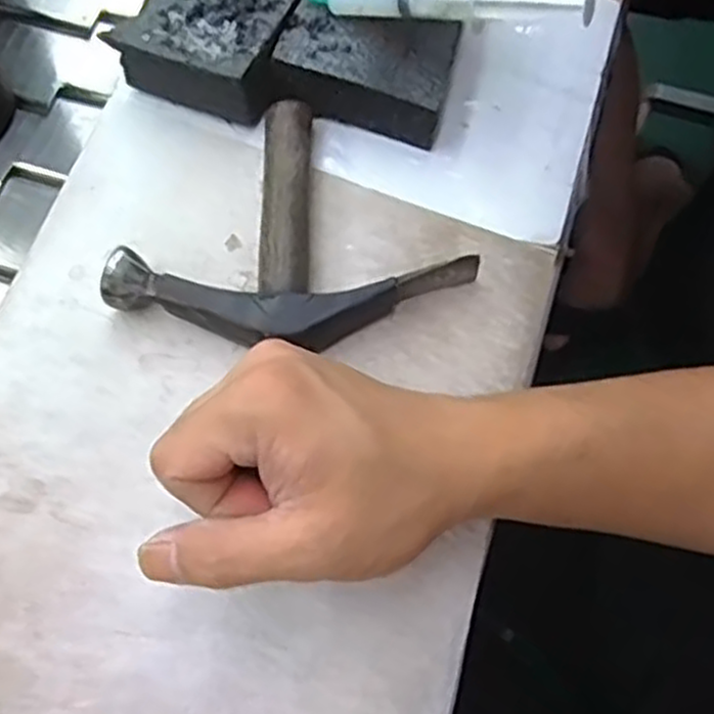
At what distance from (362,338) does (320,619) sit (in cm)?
12.9

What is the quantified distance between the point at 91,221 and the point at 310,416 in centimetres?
19.9

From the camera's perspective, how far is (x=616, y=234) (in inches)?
37.69

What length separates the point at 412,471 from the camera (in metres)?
0.277

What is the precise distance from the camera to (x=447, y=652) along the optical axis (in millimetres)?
321

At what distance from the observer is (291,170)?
1.270ft

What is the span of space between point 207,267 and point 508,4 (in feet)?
0.609

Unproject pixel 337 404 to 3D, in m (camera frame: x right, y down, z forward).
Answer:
(-0.007, 0.017, 0.276)

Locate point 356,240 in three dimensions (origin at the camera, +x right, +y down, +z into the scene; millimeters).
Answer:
(0, -57, 395)

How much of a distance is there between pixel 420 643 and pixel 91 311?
0.216 meters

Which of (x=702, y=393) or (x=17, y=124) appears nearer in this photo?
(x=702, y=393)

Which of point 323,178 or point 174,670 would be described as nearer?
point 174,670

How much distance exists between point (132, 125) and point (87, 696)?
0.283 meters

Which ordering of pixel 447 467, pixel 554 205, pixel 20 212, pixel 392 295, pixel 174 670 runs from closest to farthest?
1. pixel 447 467
2. pixel 174 670
3. pixel 392 295
4. pixel 554 205
5. pixel 20 212

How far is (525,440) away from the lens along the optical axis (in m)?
0.295

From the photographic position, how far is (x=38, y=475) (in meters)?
0.348

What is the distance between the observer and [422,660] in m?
0.319

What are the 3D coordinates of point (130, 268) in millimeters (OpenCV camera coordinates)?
(-103, -40, 361)

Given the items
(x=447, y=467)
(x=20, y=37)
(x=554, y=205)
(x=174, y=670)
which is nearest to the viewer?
(x=447, y=467)

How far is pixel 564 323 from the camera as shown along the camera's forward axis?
41.03 inches

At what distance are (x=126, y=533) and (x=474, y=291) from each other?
195 millimetres

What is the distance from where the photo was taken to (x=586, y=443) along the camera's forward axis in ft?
0.984
